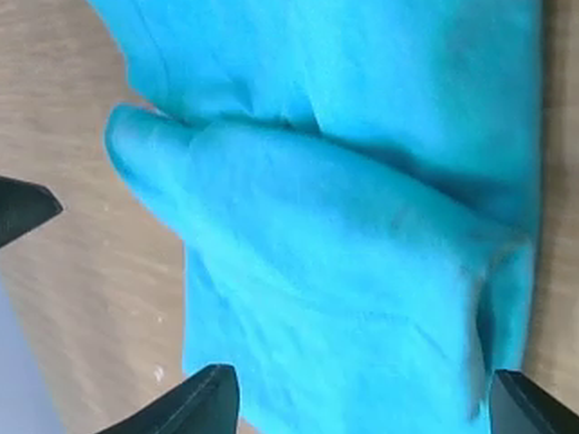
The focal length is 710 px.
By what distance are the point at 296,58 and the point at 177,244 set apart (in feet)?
0.58

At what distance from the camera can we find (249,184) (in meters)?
0.23

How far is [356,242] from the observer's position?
0.20m

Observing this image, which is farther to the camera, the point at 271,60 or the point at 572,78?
the point at 271,60

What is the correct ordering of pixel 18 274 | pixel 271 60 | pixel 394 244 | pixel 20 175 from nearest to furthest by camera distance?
pixel 394 244
pixel 271 60
pixel 20 175
pixel 18 274

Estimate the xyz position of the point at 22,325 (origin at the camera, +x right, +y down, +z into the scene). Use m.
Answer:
(-0.265, 0.110, 0.731)

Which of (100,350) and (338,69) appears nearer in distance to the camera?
(338,69)

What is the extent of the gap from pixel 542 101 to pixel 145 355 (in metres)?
0.36

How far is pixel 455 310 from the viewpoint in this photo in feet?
0.59

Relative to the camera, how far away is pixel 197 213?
0.26 metres

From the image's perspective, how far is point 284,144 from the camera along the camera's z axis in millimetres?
220

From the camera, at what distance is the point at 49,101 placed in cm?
43.5

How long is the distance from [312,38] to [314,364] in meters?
0.12

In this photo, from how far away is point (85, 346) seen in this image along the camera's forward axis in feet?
1.90

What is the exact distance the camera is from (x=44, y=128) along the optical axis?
462 mm

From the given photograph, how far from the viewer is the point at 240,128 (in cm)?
23.8

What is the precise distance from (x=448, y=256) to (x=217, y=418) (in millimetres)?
76

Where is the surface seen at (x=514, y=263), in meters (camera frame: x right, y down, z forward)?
(0.058, 0.012, 0.178)

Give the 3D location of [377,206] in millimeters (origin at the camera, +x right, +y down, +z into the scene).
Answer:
(24, -3, 191)

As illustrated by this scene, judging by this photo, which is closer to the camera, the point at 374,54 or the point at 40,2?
the point at 374,54

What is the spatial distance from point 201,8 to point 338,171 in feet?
0.28

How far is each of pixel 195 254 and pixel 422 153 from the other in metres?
0.16

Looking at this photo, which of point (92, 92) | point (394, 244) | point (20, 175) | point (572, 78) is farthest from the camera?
point (20, 175)
